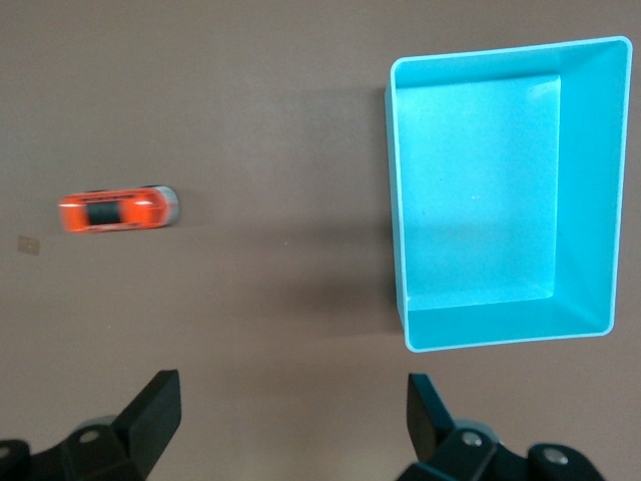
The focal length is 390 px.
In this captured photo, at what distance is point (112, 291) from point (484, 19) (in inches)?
23.45

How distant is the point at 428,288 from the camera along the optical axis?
0.536 meters

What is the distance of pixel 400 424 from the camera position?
0.577 m

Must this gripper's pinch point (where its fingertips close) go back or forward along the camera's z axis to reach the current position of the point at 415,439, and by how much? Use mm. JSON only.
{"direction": "back", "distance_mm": 29}

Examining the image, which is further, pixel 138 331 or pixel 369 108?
pixel 138 331

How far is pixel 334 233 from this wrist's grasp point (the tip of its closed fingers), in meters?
0.363

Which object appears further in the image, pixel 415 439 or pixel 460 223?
pixel 460 223

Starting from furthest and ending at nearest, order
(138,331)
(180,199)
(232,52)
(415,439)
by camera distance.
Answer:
(138,331) → (180,199) → (232,52) → (415,439)

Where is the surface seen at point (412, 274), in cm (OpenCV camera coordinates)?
(12.2, 4.4, 53.2)

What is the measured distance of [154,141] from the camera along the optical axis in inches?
19.36

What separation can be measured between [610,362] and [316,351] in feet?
1.404

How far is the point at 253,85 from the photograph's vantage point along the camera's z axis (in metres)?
0.480

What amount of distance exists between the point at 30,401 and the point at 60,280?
0.648ft

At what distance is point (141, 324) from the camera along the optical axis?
0.541m

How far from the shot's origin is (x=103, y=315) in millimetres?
538

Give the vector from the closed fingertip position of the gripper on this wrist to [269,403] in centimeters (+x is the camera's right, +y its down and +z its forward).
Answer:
(-6.7, 17.7, 40.4)

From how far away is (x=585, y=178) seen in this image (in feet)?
1.502

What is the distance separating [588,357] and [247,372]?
0.494 metres

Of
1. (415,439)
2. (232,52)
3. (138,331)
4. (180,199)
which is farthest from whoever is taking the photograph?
(138,331)

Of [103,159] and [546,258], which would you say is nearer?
[103,159]

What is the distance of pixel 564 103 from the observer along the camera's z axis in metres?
0.480

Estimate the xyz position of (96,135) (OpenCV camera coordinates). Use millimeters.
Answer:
(-288, -135, 489)

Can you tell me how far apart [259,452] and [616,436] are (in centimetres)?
54.1

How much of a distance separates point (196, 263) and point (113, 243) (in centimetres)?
11.4

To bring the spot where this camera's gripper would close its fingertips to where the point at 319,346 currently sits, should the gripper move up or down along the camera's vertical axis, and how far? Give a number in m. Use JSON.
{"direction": "down", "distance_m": 0.088}

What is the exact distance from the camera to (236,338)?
1.794ft

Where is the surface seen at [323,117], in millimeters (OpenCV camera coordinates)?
(0, -157, 488)
